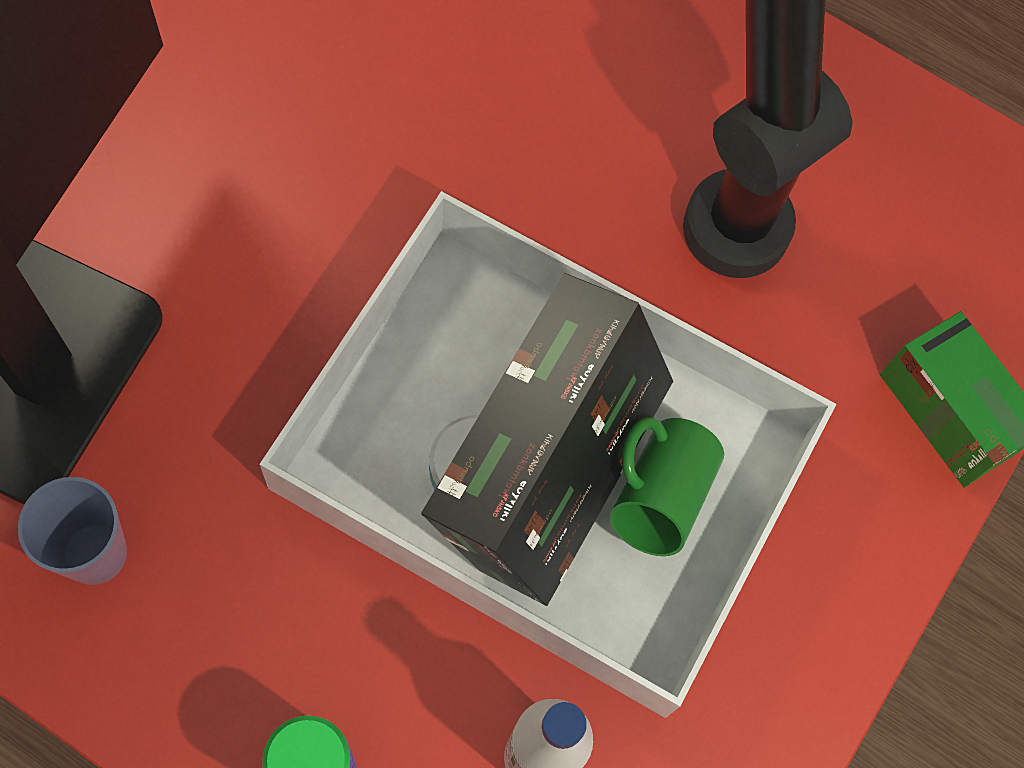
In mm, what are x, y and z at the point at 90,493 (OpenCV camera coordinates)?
(-348, 90, 1194)

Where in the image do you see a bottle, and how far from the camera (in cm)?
(550, 737), 99.9 cm

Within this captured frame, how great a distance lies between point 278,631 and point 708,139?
63.1cm

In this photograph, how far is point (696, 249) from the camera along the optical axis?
1371mm

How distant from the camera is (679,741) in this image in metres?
1.231

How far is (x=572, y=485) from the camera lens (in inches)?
46.31

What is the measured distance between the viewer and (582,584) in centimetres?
126.9

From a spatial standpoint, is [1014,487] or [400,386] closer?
[400,386]

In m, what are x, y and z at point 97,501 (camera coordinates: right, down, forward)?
(-0.345, 0.098, 1.206)

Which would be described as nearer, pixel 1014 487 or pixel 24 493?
pixel 24 493

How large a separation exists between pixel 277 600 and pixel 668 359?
1.370ft

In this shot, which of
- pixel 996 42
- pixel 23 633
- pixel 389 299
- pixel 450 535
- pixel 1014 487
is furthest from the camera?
pixel 996 42

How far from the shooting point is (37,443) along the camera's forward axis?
1.277 metres

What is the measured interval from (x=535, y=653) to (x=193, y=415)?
0.373 m

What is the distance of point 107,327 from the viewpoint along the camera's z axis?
131.8 centimetres

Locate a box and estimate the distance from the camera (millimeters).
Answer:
(959, 397), 1271 millimeters

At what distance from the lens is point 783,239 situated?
1.361m

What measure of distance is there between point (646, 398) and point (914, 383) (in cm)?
25.5

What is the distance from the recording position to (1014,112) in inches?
94.59
